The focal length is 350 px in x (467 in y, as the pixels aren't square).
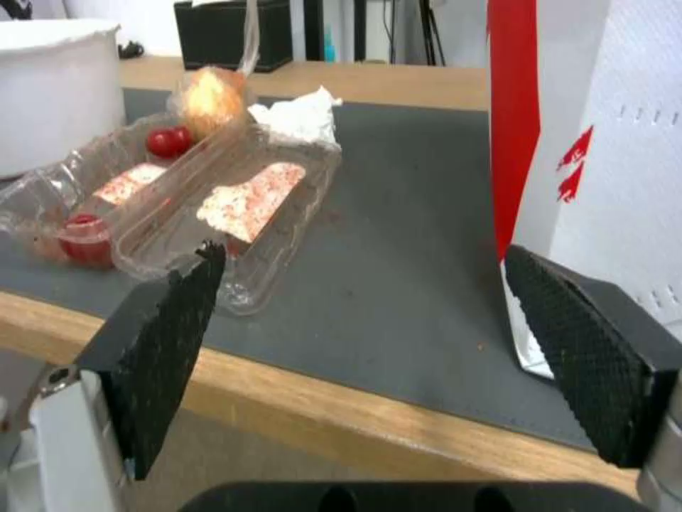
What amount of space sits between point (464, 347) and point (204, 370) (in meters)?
0.138

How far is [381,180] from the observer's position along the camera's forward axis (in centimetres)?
33.0

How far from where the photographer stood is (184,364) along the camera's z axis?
0.321ft

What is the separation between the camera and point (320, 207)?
0.974 ft

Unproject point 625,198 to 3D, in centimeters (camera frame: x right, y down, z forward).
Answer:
(10.7, -1.6, 13.0)

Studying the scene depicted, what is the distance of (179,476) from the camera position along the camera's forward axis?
102.5 cm

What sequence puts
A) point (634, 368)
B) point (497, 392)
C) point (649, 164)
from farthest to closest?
point (497, 392) → point (649, 164) → point (634, 368)

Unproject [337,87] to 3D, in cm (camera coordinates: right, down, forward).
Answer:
(-0.8, -21.3, 58.7)

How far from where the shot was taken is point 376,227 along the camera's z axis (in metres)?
0.271

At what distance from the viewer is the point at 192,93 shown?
0.386 meters

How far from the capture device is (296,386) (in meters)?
0.172

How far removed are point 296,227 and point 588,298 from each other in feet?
0.693

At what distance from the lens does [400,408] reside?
0.162 meters

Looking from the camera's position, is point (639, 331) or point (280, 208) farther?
point (280, 208)

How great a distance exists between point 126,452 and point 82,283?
0.204 m

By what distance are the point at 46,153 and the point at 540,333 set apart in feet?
1.477

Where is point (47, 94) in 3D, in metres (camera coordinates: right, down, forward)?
(-0.288, -0.117, 0.337)

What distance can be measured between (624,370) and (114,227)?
0.274 meters

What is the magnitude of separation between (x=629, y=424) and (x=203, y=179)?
31.7 centimetres

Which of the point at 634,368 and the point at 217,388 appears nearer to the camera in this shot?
the point at 634,368

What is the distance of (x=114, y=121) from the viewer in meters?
0.417

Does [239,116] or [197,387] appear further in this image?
[239,116]

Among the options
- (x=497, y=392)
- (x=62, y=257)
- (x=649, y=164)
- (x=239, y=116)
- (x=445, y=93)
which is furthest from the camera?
(x=445, y=93)
